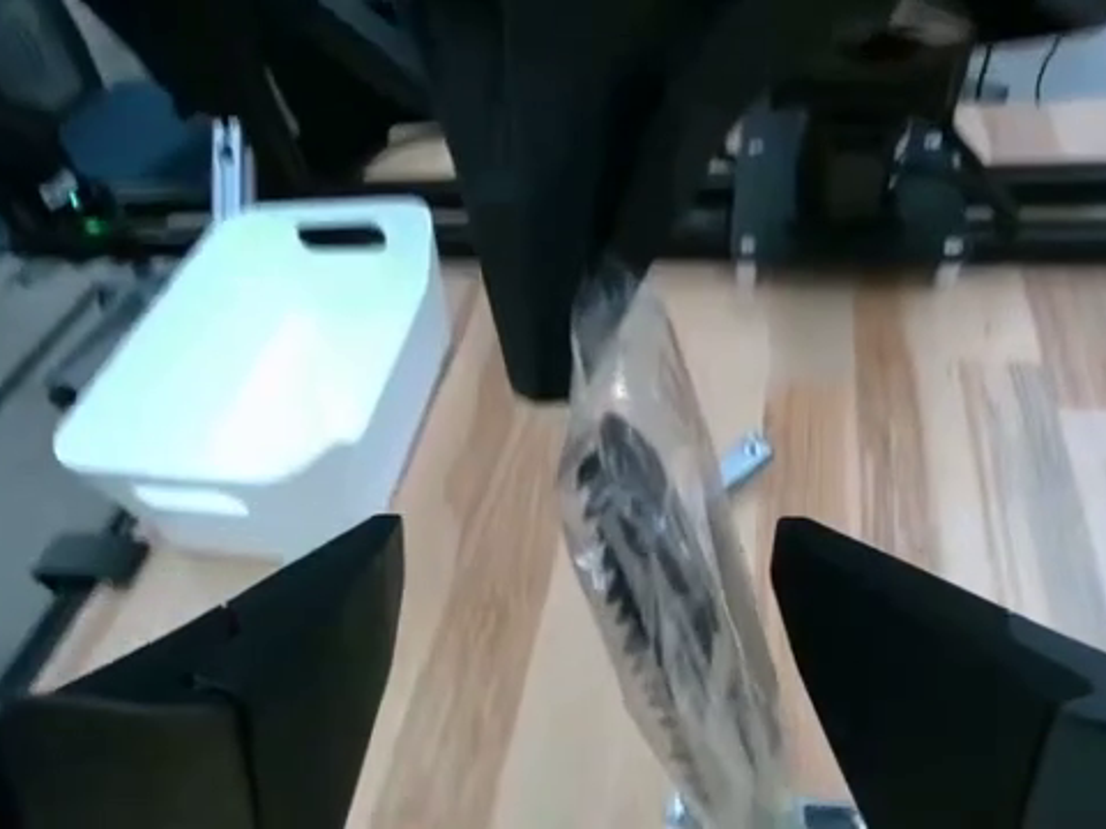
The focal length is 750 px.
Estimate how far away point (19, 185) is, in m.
0.572
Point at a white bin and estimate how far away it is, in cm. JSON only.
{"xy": [238, 427], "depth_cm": 42.7}
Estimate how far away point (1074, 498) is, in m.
0.319
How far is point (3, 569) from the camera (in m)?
1.490
